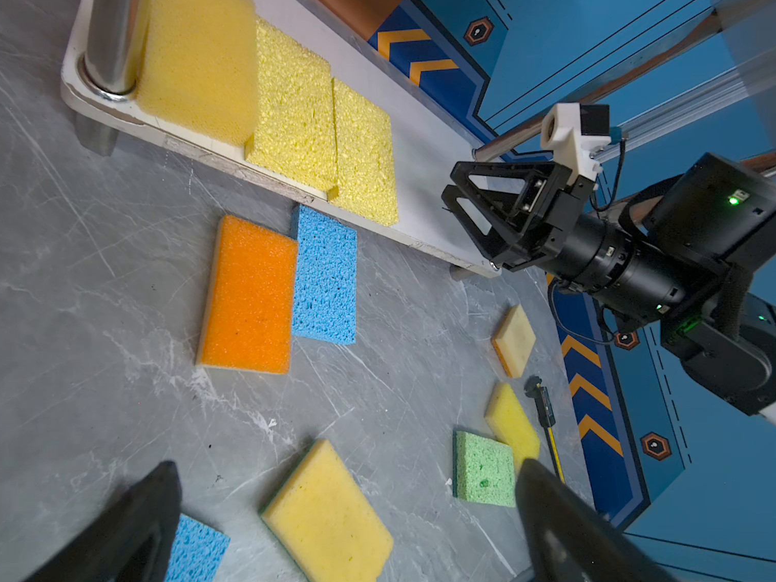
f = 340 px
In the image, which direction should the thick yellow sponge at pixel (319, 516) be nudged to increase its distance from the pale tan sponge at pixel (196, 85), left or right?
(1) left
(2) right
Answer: (2)
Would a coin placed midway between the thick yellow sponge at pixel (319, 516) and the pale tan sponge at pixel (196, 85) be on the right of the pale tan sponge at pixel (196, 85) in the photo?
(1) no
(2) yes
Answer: (2)
